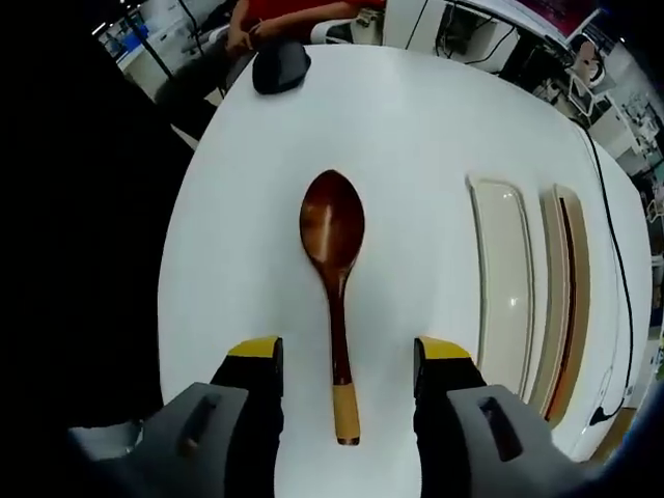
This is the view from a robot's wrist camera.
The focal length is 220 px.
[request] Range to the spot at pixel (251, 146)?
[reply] It's about 6.4 inches away.
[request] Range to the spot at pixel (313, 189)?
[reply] It's about 5.2 inches away.
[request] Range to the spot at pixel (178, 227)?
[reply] It's about 5.8 inches away.
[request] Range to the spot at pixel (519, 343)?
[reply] It's about 4.5 inches away.
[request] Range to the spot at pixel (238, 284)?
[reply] It's about 5.3 inches away.
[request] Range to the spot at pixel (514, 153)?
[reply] It's about 6.2 inches away.
